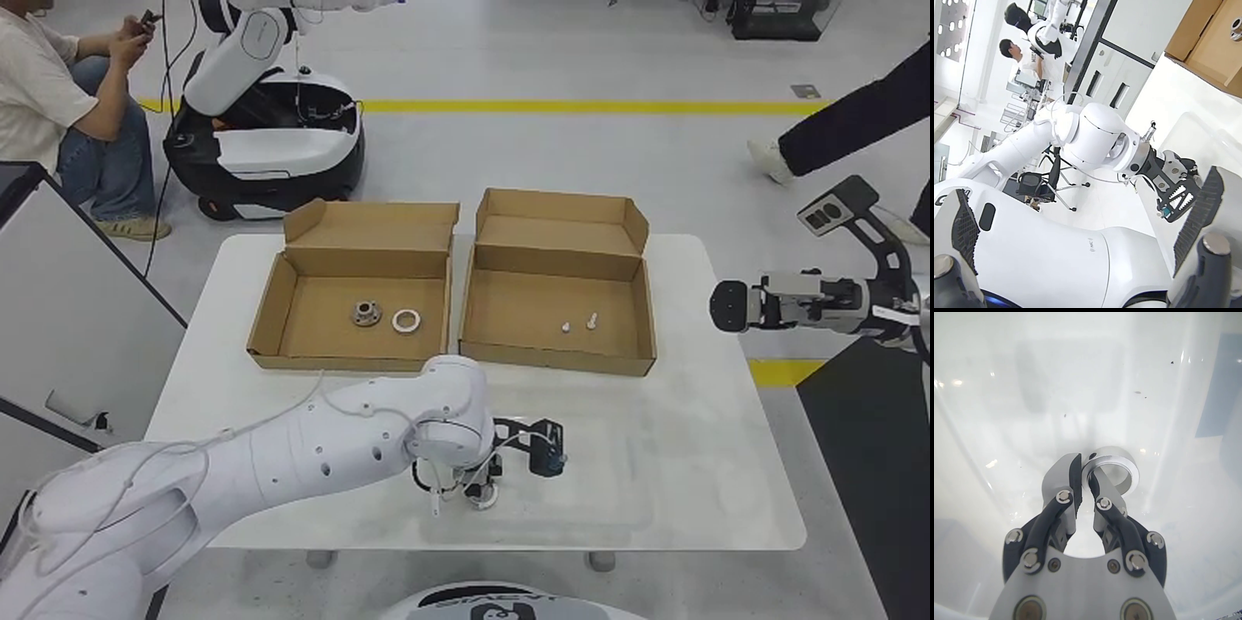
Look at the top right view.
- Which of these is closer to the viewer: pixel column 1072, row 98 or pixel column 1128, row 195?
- pixel column 1072, row 98
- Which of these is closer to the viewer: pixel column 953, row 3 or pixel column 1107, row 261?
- pixel column 1107, row 261
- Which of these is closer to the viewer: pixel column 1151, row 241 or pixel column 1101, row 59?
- pixel column 1151, row 241
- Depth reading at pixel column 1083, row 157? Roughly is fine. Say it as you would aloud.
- forty-two centimetres
